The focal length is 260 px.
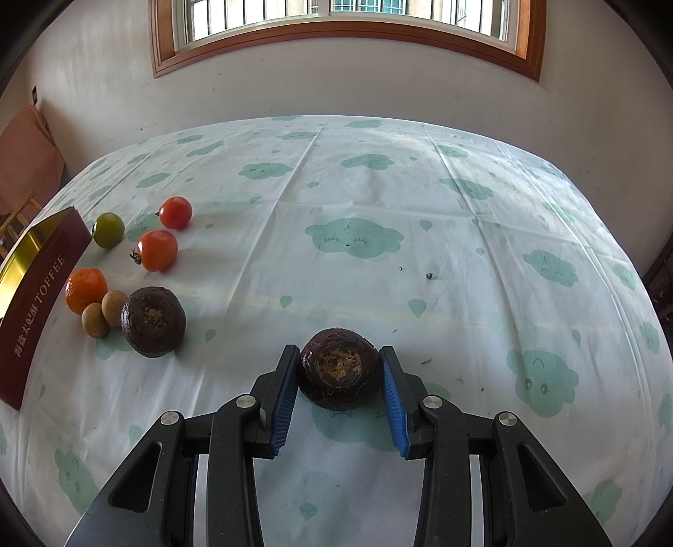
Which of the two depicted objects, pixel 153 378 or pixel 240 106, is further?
pixel 240 106

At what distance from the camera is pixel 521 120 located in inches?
24.02

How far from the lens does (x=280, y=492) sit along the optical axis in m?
0.08

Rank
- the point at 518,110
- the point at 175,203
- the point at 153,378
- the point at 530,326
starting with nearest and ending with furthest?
the point at 153,378, the point at 530,326, the point at 175,203, the point at 518,110

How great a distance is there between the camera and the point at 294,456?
0.10 meters

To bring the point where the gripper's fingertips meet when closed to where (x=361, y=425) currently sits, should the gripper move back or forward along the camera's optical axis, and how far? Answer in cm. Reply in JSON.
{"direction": "back", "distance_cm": 2.3}

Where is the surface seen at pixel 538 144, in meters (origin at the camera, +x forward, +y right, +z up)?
(0.650, 0.765, 0.533)

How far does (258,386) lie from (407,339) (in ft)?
0.27

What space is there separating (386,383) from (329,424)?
34mm

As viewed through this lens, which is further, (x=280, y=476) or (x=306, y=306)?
(x=306, y=306)

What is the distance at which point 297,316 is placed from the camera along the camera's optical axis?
0.14 metres

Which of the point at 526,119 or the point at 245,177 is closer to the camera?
the point at 245,177

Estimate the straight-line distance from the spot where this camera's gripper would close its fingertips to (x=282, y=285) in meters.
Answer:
0.06

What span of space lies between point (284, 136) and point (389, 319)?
13.68 inches

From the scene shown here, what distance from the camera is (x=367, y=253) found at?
178 millimetres

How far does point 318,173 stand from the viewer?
0.851ft

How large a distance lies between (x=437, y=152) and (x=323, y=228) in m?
0.24

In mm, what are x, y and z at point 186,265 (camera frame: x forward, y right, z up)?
(171, -113, 14)

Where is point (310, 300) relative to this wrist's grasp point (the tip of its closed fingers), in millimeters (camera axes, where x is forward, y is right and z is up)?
(23, -17, 27)

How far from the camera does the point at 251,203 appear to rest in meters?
0.22

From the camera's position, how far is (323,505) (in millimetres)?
81

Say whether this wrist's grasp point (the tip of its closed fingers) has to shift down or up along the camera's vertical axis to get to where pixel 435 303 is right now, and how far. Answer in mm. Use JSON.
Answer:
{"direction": "up", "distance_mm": 25}

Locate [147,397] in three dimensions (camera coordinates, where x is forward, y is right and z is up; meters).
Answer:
(0.106, -0.107, -0.063)

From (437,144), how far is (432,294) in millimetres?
305

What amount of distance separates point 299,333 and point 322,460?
6.8cm

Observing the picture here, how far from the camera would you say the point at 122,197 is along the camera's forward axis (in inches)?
10.34

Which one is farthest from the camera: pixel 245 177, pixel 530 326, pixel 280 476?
pixel 245 177
